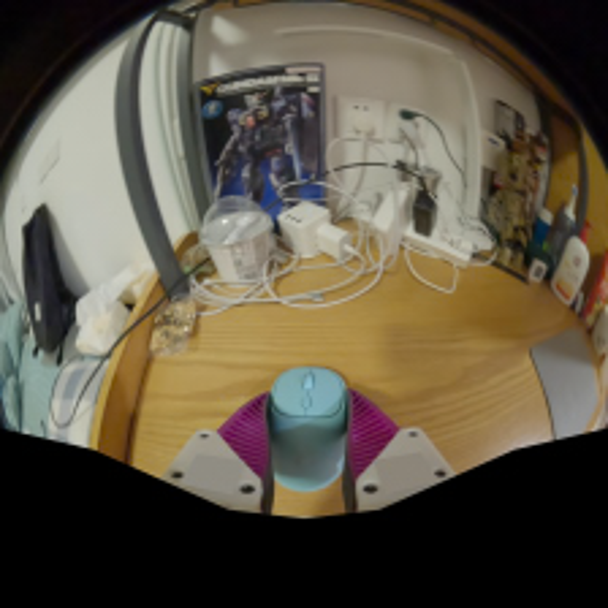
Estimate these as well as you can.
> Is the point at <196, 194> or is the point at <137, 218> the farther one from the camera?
The point at <196, 194>
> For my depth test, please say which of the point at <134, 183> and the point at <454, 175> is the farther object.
The point at <454, 175>
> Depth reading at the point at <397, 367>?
0.229 m
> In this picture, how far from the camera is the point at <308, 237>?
0.351 m
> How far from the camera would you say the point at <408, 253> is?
0.374 m
